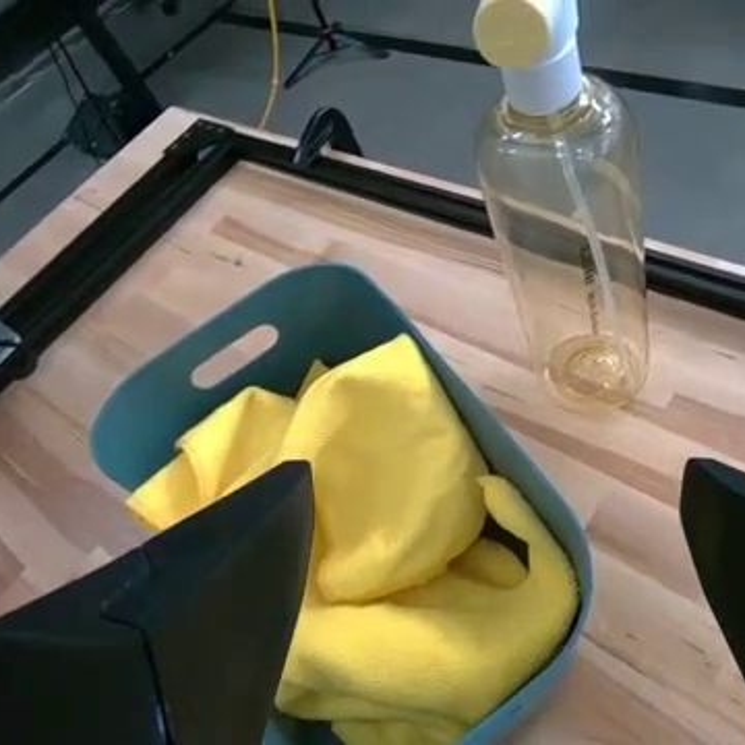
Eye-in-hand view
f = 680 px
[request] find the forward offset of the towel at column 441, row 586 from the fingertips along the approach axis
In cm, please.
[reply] 20.6 cm
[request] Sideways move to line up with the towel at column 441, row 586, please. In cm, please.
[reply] 1.2 cm left
